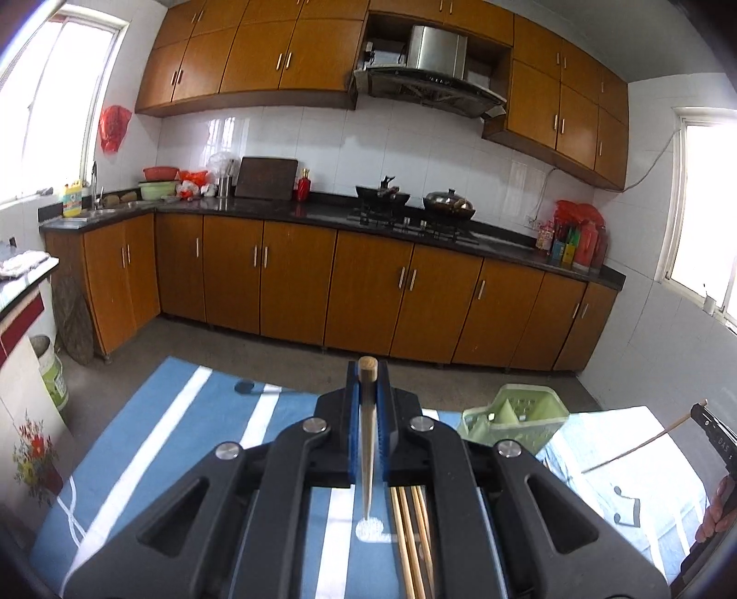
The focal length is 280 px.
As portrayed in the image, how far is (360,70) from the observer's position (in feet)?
3.64

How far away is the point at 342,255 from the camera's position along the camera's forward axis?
4.432 feet

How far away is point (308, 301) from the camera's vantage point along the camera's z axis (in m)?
1.45

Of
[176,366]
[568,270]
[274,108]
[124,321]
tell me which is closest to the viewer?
[176,366]

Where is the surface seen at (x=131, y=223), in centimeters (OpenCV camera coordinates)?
(-126.0, -40.9, 107.1)

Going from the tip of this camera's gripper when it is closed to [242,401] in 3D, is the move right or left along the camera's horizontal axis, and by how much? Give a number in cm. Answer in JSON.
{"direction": "left", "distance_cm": 19.2}

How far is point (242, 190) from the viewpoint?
1659mm

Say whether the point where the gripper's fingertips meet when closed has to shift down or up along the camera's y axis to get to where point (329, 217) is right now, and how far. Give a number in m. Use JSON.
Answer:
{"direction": "up", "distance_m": 0.449}

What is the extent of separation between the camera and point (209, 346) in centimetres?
142.0

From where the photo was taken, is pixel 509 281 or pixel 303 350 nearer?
pixel 509 281

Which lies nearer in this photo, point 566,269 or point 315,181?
point 566,269

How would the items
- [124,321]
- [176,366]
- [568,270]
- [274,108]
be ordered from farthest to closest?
1. [274,108]
2. [568,270]
3. [124,321]
4. [176,366]

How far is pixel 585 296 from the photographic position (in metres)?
1.39

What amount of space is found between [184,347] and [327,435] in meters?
1.66

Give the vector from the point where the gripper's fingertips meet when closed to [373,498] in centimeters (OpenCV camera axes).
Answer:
(0.8, 20.3, 14.9)

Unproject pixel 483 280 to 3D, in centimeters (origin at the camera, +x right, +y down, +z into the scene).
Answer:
(60.1, -10.5, 138.5)

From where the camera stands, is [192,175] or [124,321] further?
[192,175]

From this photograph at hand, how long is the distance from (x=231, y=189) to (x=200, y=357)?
1142 millimetres

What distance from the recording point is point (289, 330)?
1.53 meters

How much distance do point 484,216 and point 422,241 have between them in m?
0.79

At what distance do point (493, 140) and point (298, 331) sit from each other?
1746 millimetres

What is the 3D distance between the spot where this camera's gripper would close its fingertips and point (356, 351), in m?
1.48

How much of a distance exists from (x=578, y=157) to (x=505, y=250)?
0.86 meters

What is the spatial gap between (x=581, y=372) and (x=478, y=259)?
133.7 centimetres

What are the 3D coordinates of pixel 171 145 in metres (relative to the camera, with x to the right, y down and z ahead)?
(-1.564, -1.231, 1.593)

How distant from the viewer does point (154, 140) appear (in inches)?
59.17

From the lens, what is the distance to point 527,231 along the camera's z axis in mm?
1806
